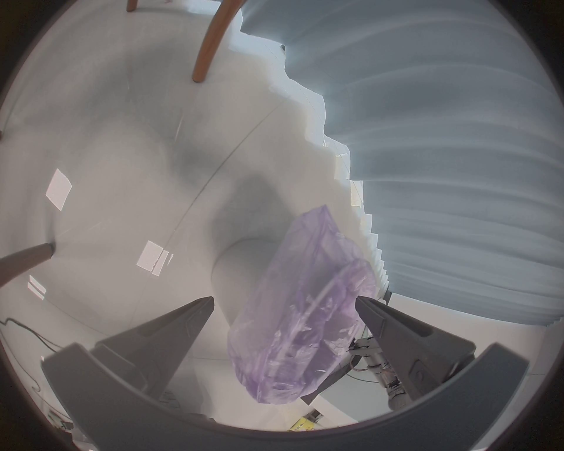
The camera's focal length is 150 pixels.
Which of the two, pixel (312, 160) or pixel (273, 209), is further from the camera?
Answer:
pixel (312, 160)
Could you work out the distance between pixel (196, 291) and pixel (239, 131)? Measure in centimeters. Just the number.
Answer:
35.3
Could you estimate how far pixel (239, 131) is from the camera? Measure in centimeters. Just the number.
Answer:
29.1
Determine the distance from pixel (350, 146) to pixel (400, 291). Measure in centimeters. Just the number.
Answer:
182.9
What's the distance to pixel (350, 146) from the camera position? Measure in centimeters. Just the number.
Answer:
50.3
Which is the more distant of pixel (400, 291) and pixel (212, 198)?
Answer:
pixel (400, 291)
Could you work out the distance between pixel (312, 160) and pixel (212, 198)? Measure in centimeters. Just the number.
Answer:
32.1
